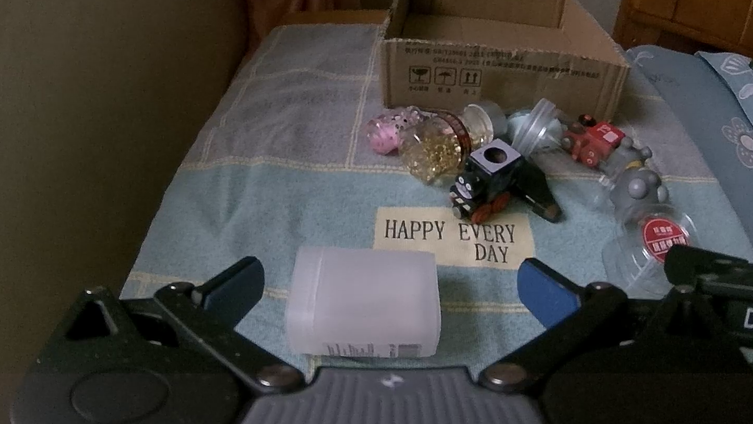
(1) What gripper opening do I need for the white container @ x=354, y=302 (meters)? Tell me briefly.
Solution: For the white container @ x=354, y=302, the width is 0.080 meters.
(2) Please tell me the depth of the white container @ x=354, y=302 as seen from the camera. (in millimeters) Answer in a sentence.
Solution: In camera coordinates, the white container @ x=354, y=302 has a depth of 195 millimeters.
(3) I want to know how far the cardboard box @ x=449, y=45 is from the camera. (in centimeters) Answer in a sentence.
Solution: From the viewpoint of this photo, the cardboard box @ x=449, y=45 is 32.9 centimeters away.
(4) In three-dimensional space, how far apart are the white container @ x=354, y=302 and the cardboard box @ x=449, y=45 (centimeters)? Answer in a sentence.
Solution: In the real scene, the white container @ x=354, y=302 and the cardboard box @ x=449, y=45 are separated by 23.4 centimeters, point to point.
